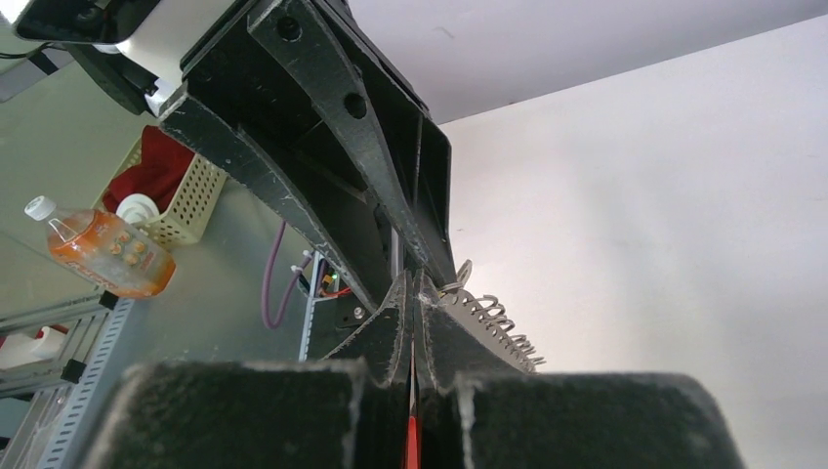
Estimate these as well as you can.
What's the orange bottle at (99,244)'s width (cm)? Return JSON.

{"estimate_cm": 9.5}

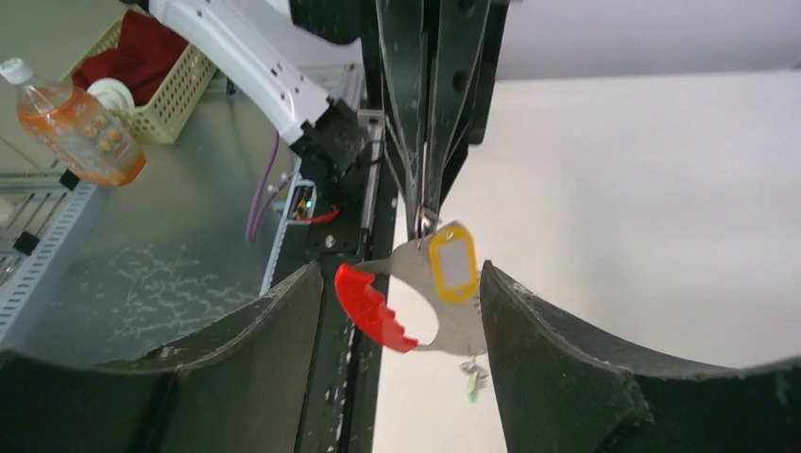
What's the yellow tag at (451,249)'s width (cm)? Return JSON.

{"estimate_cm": 2.2}

